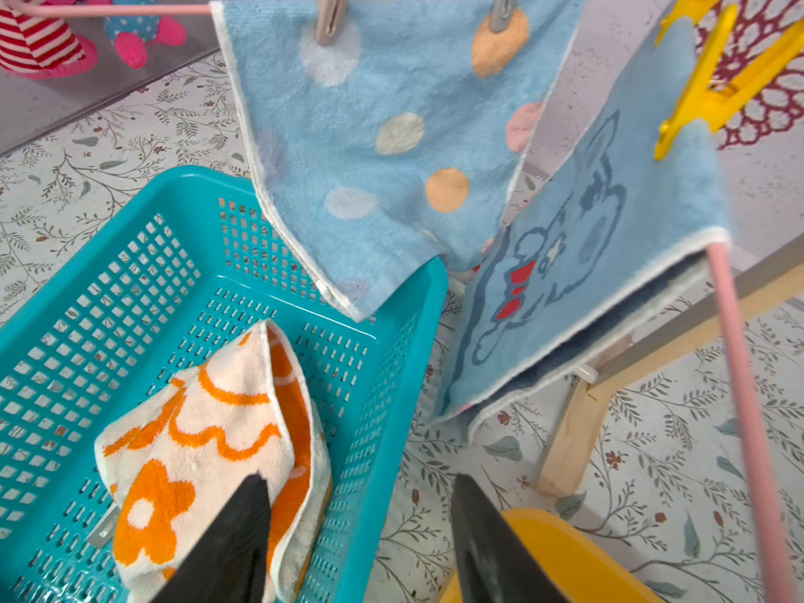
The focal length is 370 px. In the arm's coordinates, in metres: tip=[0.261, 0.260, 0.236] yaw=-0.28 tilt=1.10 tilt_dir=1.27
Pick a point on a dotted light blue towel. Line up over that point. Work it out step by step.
Dotted light blue towel: pixel (394, 138)
Spot straight below the gripper: (350, 539)
Offset right in the picture ≈ 0.030 m
Offset up in the picture ≈ 0.261 m
Picture right, in the arm's axes = (cos(yaw), sin(yaw)) = (cos(-0.28), sin(-0.28)) = (0.961, -0.276)
Picture up, in the arm's axes = (-sin(yaw), cos(yaw)) = (0.276, 0.961)
Move = offset right × picture right + offset up × picture up = 0.030 × (0.961, -0.276) + 0.261 × (0.276, 0.961) = (0.101, 0.243) m
Target = tip + move = (0.261, 0.260) + (0.101, 0.243) = (0.362, 0.503) m
Distance to move = √(0.101² + 0.243²) = 0.263 m
Lined up before moving (within 0.02 m)? 0.263 ≥ 0.02, so no
